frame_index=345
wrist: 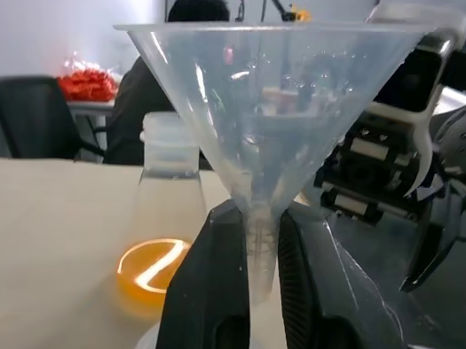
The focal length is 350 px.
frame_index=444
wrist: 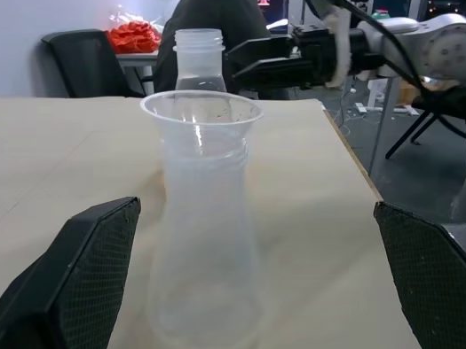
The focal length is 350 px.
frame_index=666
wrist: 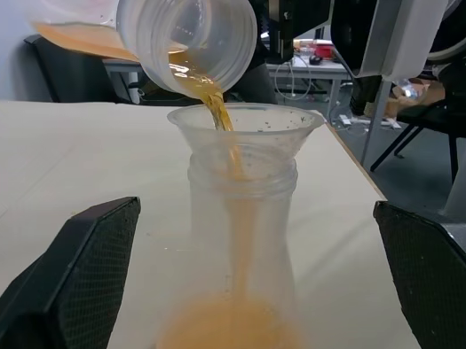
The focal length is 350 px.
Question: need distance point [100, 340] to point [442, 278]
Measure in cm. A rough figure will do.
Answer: 7cm

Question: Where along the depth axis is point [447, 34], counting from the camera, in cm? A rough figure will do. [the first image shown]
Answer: 15cm

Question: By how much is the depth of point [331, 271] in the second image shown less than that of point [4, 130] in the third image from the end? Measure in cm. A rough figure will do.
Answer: 68cm

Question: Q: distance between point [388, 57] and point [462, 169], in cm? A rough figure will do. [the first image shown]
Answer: 18cm

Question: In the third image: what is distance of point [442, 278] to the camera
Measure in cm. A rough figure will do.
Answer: 7cm

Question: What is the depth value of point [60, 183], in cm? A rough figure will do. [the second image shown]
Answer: 39cm

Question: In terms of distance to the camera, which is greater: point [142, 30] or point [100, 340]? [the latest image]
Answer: Point [142, 30]

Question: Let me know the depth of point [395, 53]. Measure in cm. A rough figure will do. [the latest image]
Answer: 13cm

